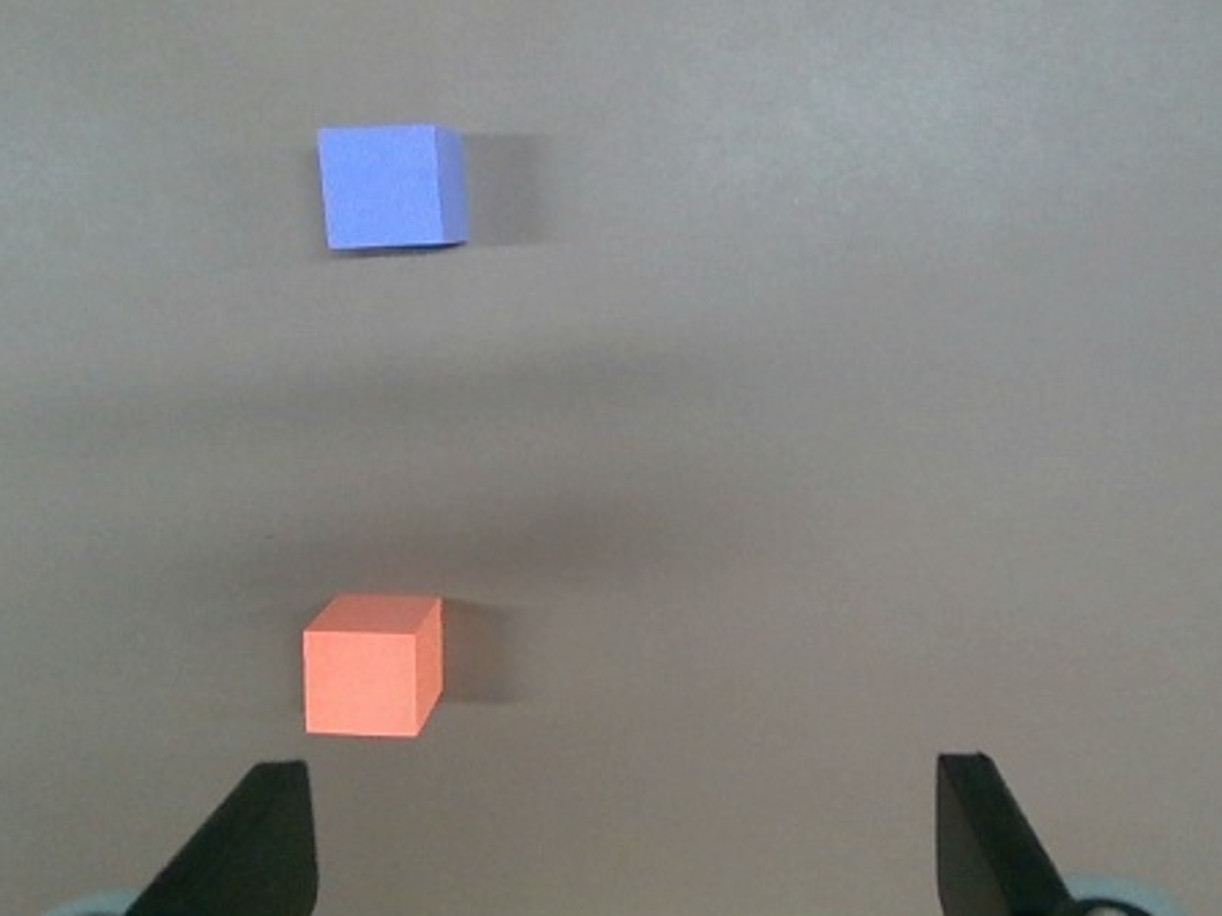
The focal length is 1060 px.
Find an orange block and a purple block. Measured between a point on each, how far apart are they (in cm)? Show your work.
Orange block: at (373, 665), depth ~ 57.3 cm
Purple block: at (395, 184), depth ~ 53.0 cm
Offset across the image ~ 25.4 cm
Depth offset = 57.3 - 53.0 = 4.3 cm
Straight-line distance = sqrt(offset across the image**2 + depth offset**2) = sqrt(25.4**2 + 4.3**2) = 25.8 cm
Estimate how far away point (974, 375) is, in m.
0.599
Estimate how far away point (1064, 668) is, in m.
0.629
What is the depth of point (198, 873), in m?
0.119
